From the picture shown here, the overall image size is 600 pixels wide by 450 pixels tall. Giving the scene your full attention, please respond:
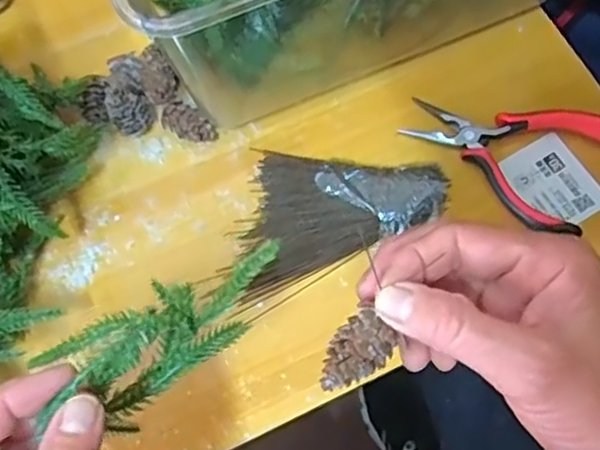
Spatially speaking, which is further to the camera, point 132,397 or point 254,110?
point 254,110

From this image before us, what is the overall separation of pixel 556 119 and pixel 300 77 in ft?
0.553

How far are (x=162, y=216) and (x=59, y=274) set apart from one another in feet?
0.233

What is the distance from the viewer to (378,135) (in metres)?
0.410

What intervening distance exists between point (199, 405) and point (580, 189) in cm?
26.7

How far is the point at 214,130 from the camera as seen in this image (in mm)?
408

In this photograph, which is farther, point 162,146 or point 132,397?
point 162,146

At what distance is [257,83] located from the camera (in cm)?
41.3

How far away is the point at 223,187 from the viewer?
15.75 inches

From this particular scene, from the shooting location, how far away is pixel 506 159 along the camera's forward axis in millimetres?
398

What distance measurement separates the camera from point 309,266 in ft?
1.245

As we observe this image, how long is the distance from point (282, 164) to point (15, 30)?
0.219 m

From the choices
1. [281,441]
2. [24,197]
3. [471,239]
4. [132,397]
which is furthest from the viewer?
[281,441]

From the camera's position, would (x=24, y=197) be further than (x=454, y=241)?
Yes

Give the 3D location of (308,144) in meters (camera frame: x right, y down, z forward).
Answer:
(0.006, -0.053, 0.412)

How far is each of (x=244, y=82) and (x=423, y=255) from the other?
0.716ft

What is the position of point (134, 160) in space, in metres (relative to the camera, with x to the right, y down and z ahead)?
(-0.108, -0.042, 0.412)

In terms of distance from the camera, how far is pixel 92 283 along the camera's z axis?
0.382 meters

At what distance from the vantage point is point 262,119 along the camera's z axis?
41.7 cm

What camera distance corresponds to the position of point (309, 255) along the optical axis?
1.249ft

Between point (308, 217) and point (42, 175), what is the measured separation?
15.8 cm

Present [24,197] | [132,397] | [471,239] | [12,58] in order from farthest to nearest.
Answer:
1. [12,58]
2. [24,197]
3. [132,397]
4. [471,239]

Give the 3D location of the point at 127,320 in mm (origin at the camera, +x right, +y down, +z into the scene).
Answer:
(-66, 36, 241)
